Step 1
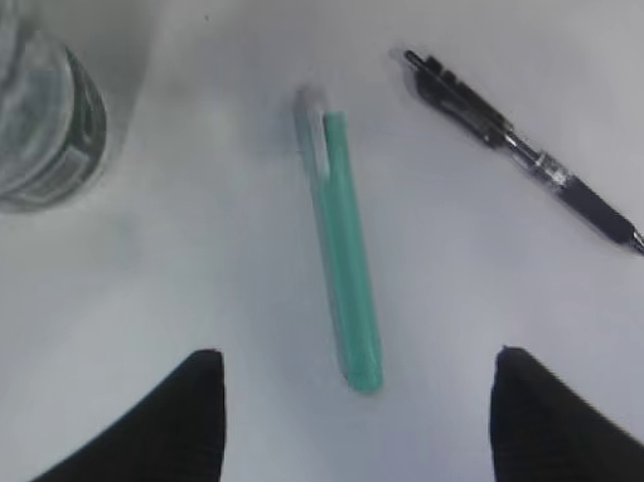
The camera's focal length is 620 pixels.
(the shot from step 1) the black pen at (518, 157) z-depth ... 27.6 cm.
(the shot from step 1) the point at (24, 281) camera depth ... 24.3 cm.
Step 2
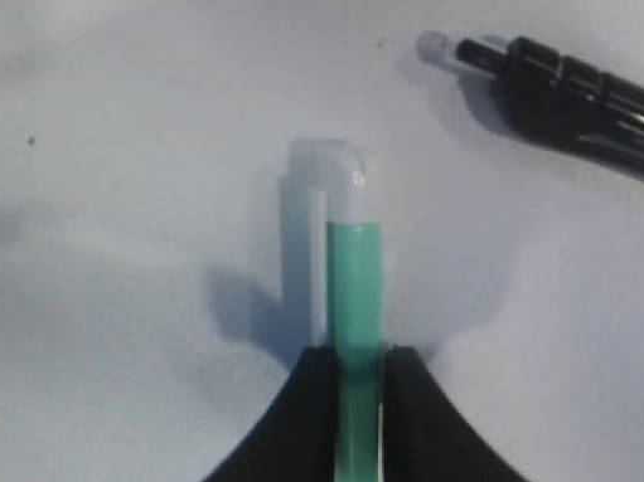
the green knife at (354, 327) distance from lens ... 11.7 cm.
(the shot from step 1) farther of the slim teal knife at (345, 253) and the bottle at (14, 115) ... The slim teal knife.
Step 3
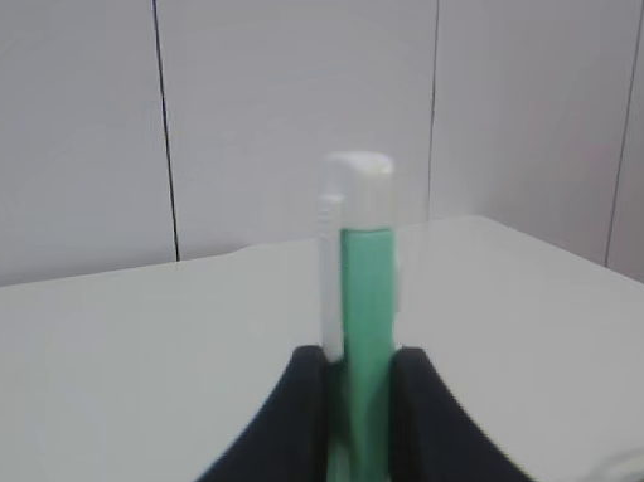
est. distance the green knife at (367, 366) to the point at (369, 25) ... 82.1 cm.
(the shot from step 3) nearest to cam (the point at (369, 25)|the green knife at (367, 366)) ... The green knife at (367, 366).
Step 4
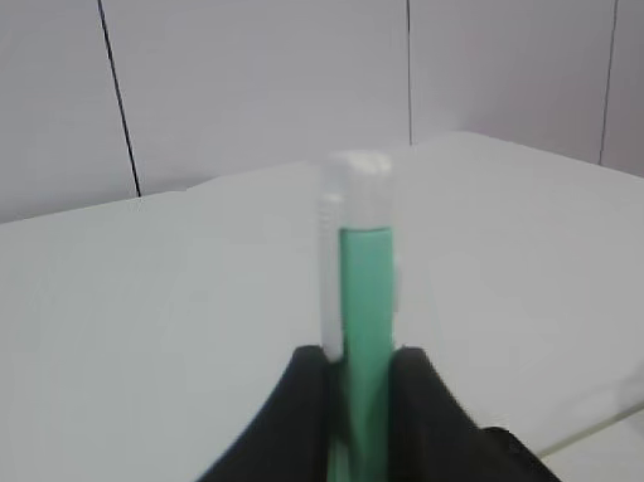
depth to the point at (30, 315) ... 49.8 cm.
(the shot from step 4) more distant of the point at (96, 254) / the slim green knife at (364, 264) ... The point at (96, 254).
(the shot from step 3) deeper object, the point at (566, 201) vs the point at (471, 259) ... The point at (566, 201).
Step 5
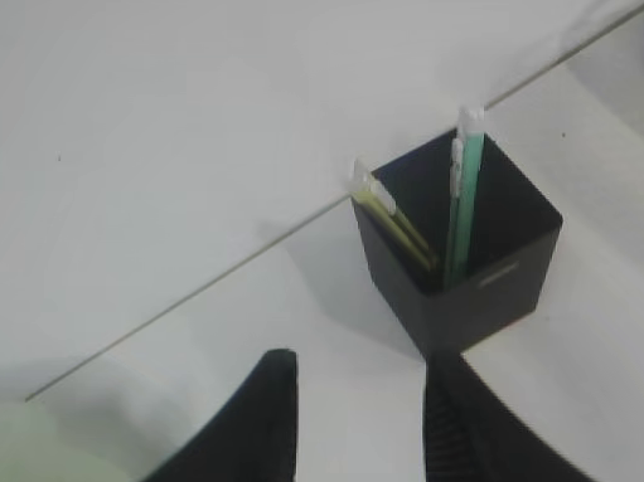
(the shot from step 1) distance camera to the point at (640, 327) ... 28.9 cm.
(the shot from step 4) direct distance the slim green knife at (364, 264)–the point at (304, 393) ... 2.6 cm.
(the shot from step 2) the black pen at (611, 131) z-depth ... 11.0 cm.
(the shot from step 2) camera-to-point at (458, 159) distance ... 11.8 cm.
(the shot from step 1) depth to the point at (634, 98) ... 28.9 cm.
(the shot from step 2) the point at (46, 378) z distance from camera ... 12.6 cm.
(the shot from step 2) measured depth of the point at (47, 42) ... 11.1 cm.
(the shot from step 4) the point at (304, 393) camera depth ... 9.8 cm.
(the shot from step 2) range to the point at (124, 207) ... 11.8 cm.
